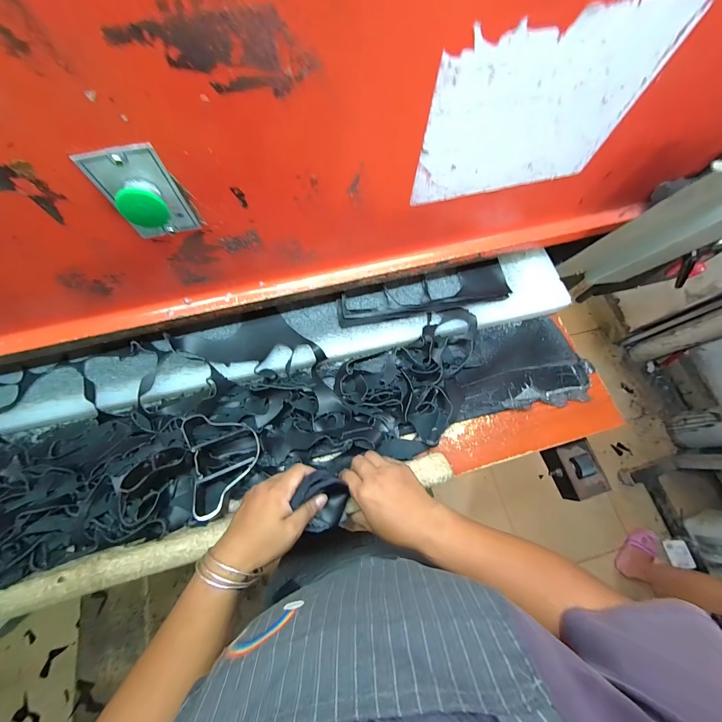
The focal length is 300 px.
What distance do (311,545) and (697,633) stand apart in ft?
1.644

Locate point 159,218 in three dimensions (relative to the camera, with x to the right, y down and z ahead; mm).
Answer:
(-188, -133, 282)

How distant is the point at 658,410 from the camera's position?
5.137 ft

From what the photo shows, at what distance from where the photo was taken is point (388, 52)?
9.14 inches

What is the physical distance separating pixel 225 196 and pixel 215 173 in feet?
0.086

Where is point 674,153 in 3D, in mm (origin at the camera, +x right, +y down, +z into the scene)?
(450, -297, 434)

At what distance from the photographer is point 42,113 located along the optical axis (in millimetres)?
210

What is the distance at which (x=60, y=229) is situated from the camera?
0.291 metres

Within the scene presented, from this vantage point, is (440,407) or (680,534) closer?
(440,407)

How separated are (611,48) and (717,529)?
176.9 centimetres

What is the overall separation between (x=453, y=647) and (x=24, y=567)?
19.21 inches

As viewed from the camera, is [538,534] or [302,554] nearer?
[302,554]

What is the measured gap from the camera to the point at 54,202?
26.6cm

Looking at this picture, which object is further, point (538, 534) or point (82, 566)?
point (538, 534)

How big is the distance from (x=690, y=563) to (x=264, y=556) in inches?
72.83

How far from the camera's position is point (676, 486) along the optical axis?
4.670 feet

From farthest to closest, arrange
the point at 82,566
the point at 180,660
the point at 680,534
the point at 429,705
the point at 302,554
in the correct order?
the point at 680,534 → the point at 302,554 → the point at 82,566 → the point at 180,660 → the point at 429,705

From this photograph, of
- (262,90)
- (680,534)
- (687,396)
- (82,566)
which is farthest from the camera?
(687,396)

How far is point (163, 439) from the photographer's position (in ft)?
1.461

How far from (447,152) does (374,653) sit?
44.2 cm

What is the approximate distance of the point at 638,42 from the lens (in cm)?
27.7

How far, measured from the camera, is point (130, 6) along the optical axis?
17.7 cm

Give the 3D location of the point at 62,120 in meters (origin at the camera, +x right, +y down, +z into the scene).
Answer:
(-0.214, -0.172, 0.217)
